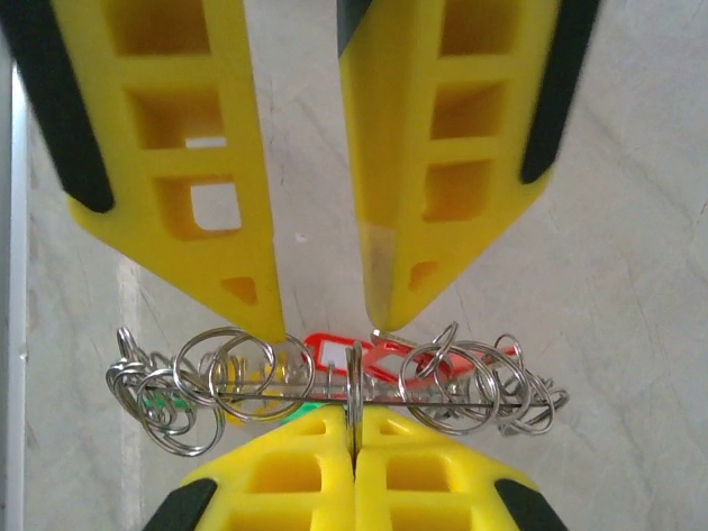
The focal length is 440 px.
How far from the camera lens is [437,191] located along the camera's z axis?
0.07 m

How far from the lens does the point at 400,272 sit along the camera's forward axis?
0.07m

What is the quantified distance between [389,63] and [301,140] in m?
0.23

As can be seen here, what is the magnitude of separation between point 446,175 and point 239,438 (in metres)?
0.23

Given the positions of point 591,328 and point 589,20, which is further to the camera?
point 591,328

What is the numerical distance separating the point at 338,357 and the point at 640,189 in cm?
24.2

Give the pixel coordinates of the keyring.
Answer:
[287,392]

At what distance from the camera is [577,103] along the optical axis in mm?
316

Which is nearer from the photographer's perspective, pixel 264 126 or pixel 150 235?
pixel 150 235

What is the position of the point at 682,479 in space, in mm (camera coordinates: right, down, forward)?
(209, 137, 282)

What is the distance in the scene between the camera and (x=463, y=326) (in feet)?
0.92

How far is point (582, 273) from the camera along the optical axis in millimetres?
296

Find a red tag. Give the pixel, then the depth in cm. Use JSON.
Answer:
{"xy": [330, 354], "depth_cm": 26.1}

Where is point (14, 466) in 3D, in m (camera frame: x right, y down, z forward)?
(-0.189, 0.112, 0.241)

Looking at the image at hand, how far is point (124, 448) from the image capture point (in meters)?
0.25

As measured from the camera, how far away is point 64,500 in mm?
241

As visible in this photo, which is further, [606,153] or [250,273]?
[606,153]

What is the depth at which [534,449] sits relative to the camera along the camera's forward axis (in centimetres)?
27.4

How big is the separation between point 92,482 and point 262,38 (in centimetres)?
29.3
